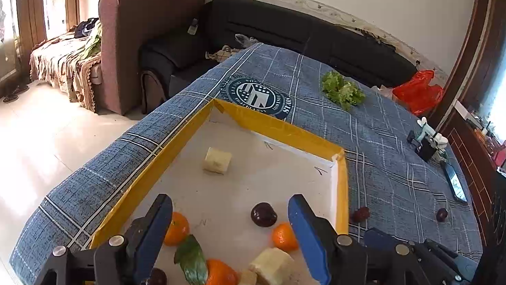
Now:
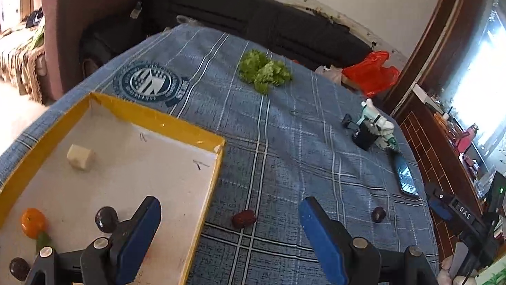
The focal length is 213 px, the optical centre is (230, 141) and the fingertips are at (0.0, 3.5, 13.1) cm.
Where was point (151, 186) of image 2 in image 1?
[288, 187]
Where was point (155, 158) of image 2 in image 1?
[284, 164]
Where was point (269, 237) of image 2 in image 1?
[377, 230]
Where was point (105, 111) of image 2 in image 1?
[226, 119]
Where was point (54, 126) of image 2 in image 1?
[183, 127]
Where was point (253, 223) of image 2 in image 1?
[366, 218]
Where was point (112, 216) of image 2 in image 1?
[270, 211]
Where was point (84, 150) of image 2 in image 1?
[223, 153]
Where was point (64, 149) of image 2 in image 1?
[190, 152]
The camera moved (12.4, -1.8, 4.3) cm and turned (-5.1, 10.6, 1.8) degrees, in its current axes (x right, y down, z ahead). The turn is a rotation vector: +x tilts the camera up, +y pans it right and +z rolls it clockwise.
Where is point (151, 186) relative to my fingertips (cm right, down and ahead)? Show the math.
Same point in image 1: (288, 187)
Lens distortion: too large to triangulate
Depth ≈ 24.6 cm
Right of the camera ≈ -9.8 cm
Down from the camera ≈ 5.6 cm
From the fingertips = (right, down, depth) - fingertips = (-9.8, 5.6, 24.6) - (0.0, 3.5, 13.1) = (-9.8, 2.1, 11.5) cm
Would the fingertips close on that exact spot? no
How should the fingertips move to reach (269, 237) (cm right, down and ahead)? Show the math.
Same point in image 1: (377, 230)
Lens distortion: too large to triangulate
Depth ≈ 24.7 cm
Right of the camera ≈ 4.9 cm
Down from the camera ≈ 12.2 cm
From the fingertips = (right, down, depth) - fingertips = (4.9, 12.2, 24.7) - (0.0, 3.5, 13.1) = (4.9, 8.7, 11.6) cm
Would the fingertips close on that exact spot? no
